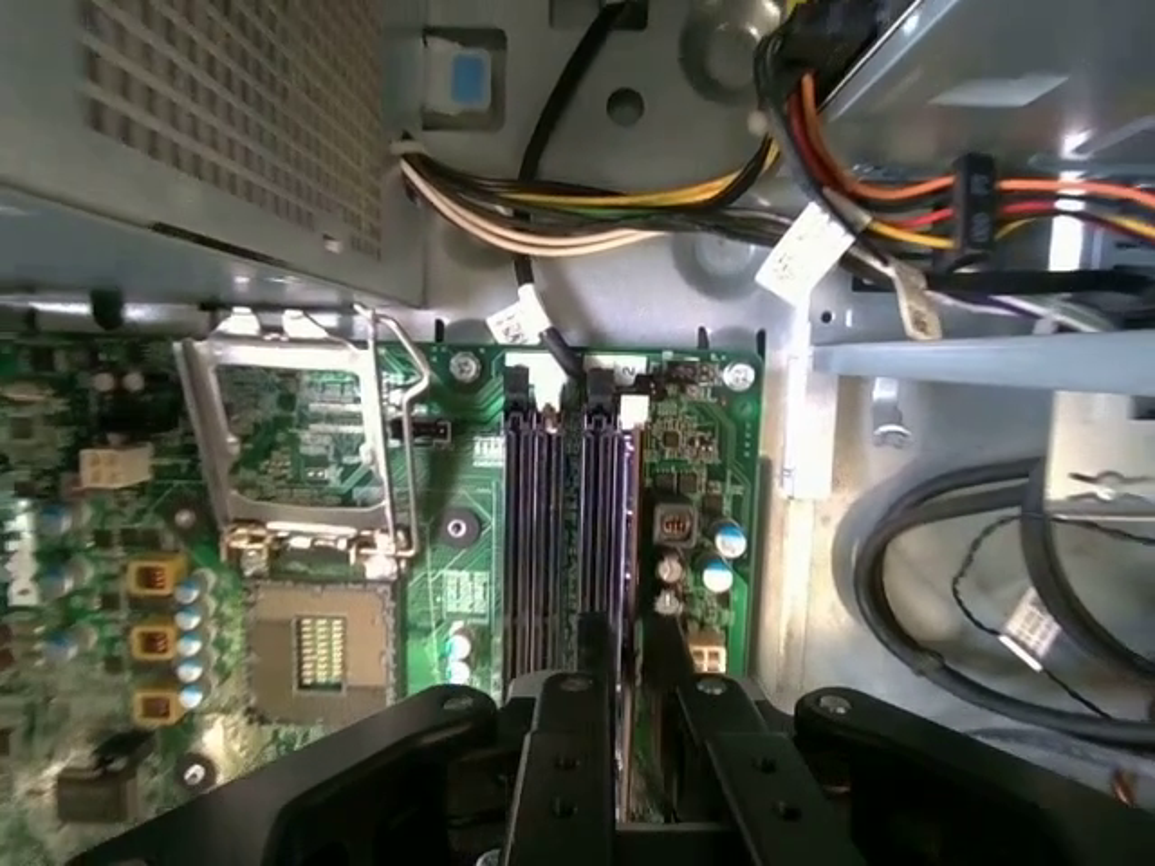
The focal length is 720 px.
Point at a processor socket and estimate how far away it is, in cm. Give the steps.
Location: (316, 639)
Opposite edges: (249, 654), (392, 654)
Size in pixels = 392 − 249 = 143 px
Actual size ≈ 4.0 cm
Depth = focal length × actual size / size in pixels = 720 × 4.0 / 143 = 20.1 cm
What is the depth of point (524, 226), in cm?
18.0
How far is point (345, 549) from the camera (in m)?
0.187
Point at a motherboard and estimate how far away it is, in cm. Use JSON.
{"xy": [461, 533], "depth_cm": 19.3}
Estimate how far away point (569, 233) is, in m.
0.184
